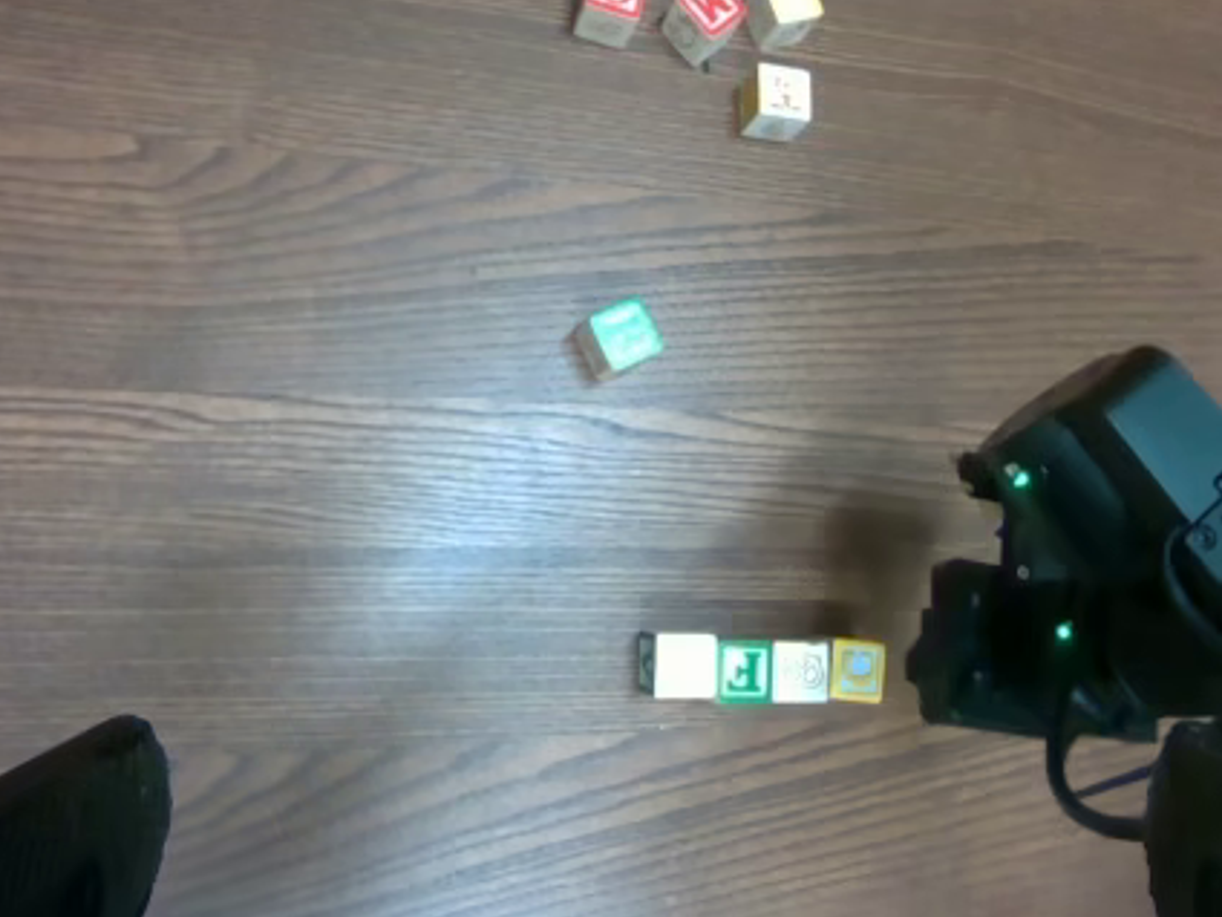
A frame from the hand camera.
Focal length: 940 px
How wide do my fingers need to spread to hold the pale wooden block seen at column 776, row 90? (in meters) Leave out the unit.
0.04
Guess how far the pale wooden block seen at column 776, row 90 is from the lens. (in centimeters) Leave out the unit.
50
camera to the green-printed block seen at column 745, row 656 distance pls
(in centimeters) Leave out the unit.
46
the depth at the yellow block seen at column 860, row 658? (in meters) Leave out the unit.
0.47
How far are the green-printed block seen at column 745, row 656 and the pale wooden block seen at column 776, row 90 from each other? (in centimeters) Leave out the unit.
30
